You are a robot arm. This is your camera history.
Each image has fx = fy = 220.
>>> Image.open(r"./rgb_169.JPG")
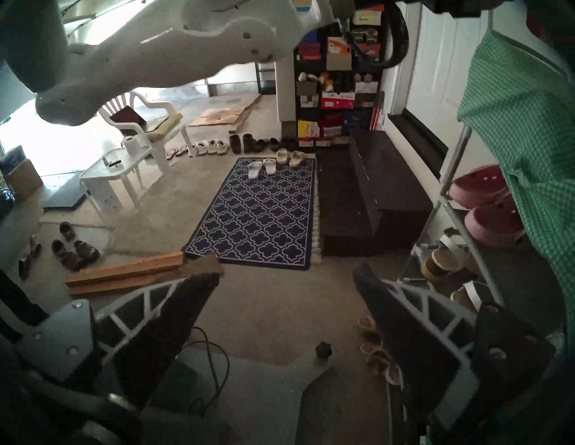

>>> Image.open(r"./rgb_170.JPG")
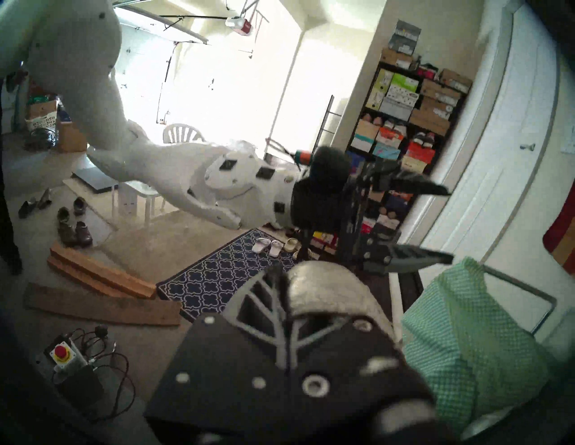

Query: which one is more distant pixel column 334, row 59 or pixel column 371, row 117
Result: Pixel column 334, row 59.
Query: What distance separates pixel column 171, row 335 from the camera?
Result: About 1.053 m.
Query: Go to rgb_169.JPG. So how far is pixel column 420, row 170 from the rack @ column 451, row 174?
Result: About 0.800 m.
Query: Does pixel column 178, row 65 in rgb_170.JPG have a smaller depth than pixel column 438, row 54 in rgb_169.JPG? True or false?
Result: False.
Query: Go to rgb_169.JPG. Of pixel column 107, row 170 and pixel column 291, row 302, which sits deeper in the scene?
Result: Pixel column 107, row 170.
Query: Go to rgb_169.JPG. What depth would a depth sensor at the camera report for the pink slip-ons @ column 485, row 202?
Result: About 0.380 m.
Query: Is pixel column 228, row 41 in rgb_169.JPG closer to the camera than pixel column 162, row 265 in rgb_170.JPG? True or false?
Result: True.
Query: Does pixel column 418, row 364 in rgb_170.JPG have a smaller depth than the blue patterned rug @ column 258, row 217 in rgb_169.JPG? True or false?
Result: True.
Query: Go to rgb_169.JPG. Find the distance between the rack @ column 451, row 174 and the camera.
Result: About 0.433 m.
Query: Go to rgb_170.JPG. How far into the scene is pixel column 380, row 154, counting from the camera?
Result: About 1.744 m.
